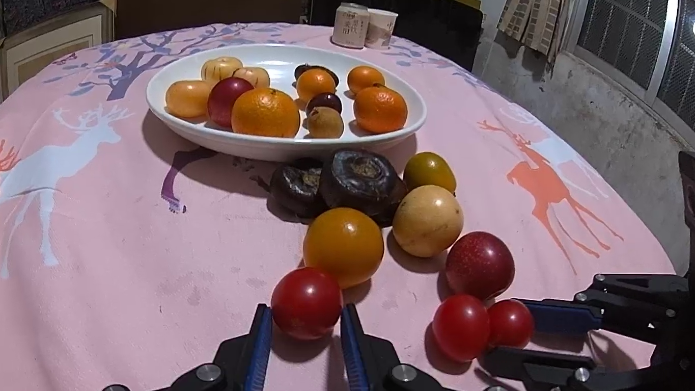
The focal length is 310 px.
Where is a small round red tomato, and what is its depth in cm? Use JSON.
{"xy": [308, 300], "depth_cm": 11.4}
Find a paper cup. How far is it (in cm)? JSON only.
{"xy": [381, 21], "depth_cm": 50.3}
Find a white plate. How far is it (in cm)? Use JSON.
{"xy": [279, 58], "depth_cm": 34.3}
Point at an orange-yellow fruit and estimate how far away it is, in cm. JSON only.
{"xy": [262, 111], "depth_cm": 18.6}
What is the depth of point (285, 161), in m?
0.197
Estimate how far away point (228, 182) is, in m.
0.201
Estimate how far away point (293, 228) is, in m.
0.178
